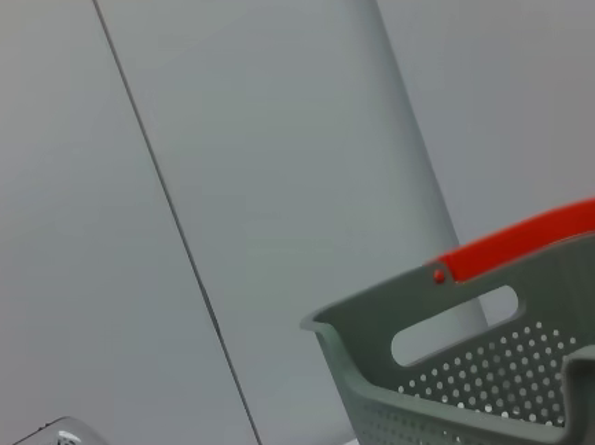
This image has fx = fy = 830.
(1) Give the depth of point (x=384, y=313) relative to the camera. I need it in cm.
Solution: approx. 59.3 cm
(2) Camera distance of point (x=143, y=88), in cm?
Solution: approx. 83.9 cm
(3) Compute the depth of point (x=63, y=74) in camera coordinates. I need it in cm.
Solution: approx. 81.1 cm
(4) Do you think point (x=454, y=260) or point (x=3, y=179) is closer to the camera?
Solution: point (x=454, y=260)
